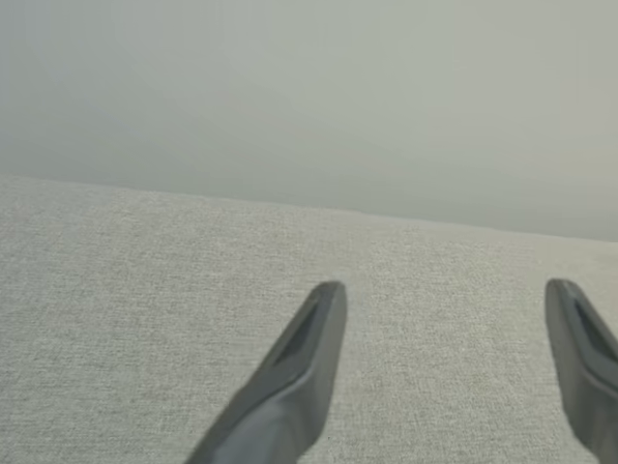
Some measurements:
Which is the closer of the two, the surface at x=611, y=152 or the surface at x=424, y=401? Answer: the surface at x=424, y=401
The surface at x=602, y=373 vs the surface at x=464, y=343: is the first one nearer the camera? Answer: yes
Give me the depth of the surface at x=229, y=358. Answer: around 27.0 cm
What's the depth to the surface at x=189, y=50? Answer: around 60.7 cm
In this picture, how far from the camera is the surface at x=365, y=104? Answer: around 61.8 cm
